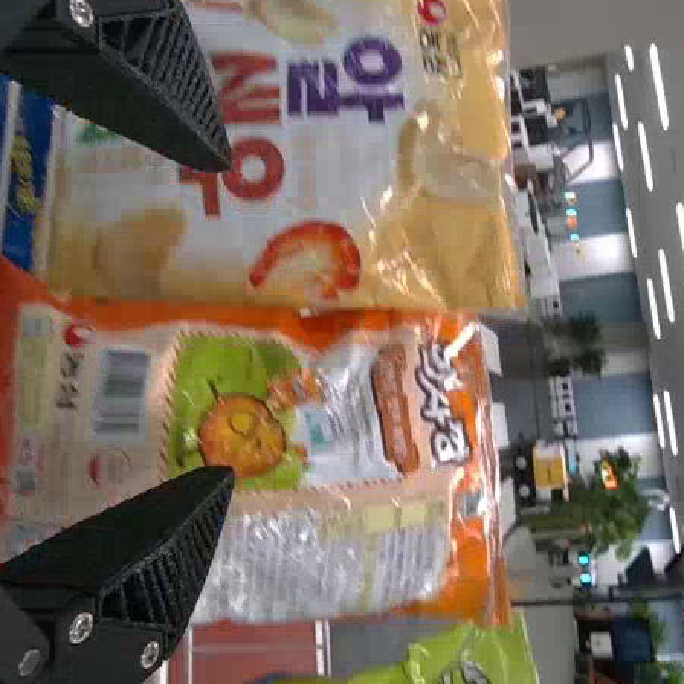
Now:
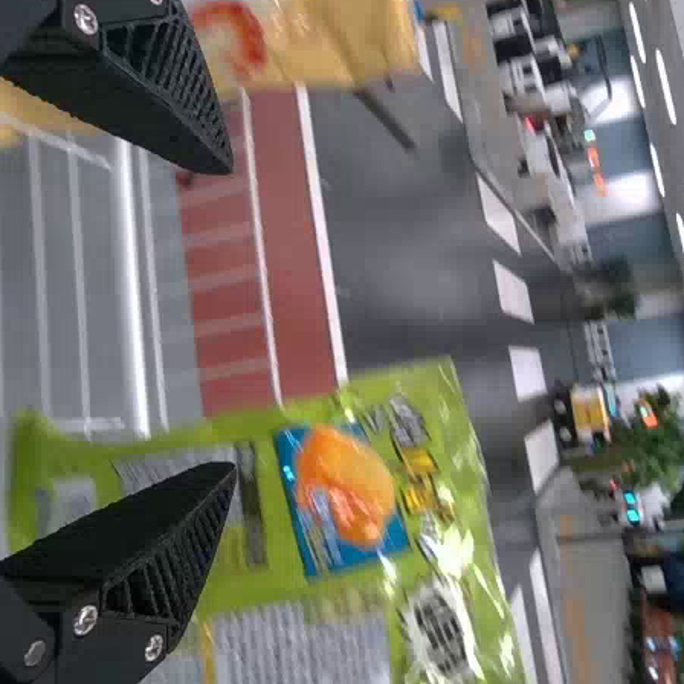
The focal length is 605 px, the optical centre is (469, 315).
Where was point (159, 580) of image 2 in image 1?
on the gripper
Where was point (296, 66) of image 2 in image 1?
[390, 291]
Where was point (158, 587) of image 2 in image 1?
on the gripper
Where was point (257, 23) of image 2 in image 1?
[353, 246]
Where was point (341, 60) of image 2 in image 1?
[438, 289]
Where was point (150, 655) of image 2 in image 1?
on the gripper
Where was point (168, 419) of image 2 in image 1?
hidden
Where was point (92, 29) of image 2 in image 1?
on the gripper
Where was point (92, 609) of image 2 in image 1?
on the gripper
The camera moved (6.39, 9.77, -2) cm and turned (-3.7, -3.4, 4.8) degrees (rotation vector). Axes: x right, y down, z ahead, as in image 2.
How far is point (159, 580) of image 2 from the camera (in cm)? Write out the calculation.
Match in image 1: it moves with the camera, so can't triangulate
Estimated depth ~ 11.5 cm
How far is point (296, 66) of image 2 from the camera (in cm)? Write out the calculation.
Match in image 1: (390, 291)
Lens distortion: small
Without the rotation = (390, 291) rotated by (3.7, 3.4, -4.8) degrees = (423, 257)
Disparity in y = 257 - 66 = 191 px
Pixels from centre = 257 - 315 = -58 px
Depth = (focal length * move down - pixels from centre * move ahead) / disparity = (605 * 9.77 - (-58) * (-2)) / 191 = (5910.85 - 116) / 191 = 5794.85 / 191 = 30.3 cm
